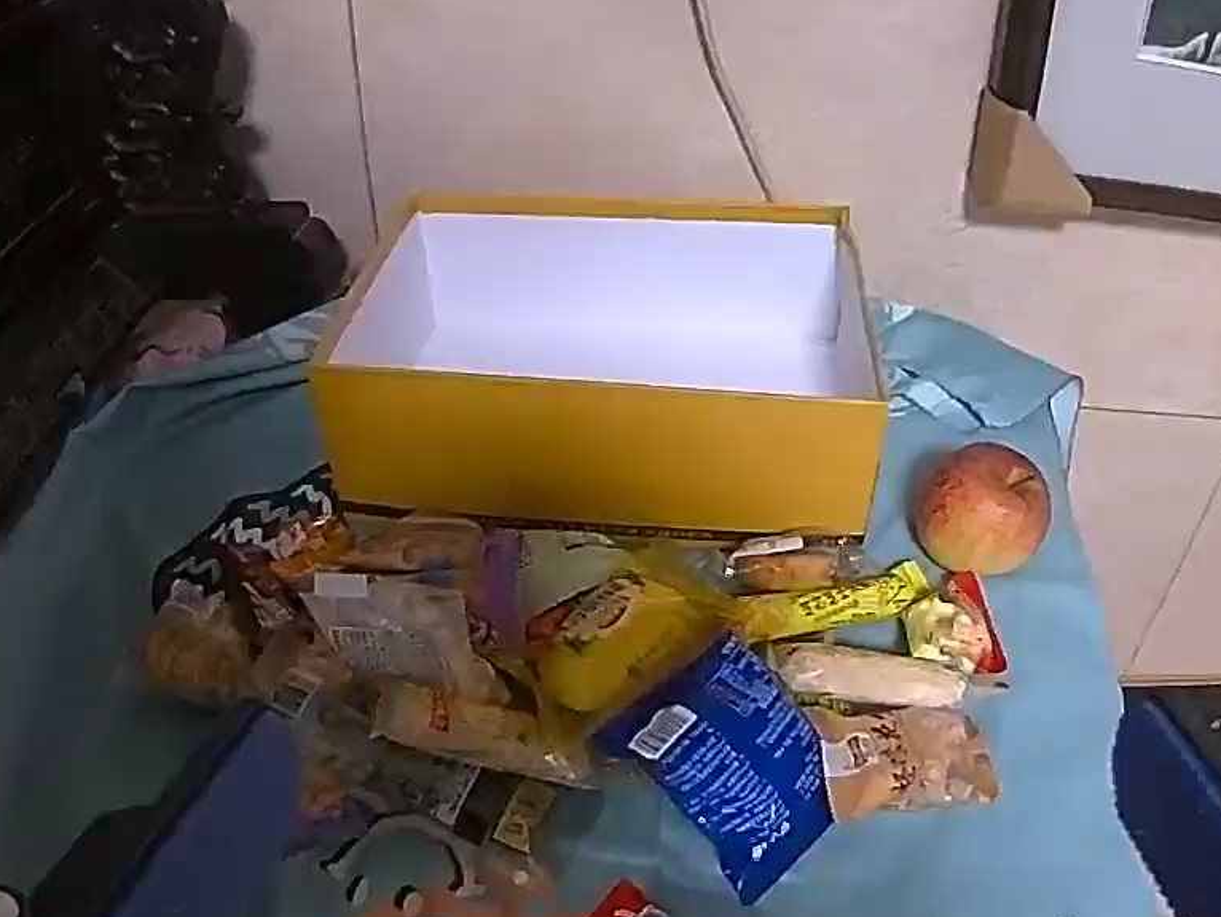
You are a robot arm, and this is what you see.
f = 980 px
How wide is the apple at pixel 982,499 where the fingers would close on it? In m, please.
Roughly 0.082 m.
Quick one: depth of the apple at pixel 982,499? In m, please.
Roughly 0.541 m.
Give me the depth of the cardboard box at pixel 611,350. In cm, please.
Roughly 73.9 cm.
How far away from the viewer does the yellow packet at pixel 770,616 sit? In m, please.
Roughly 0.503 m.
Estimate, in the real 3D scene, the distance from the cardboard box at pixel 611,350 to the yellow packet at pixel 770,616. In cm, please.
Roughly 30.2 cm.
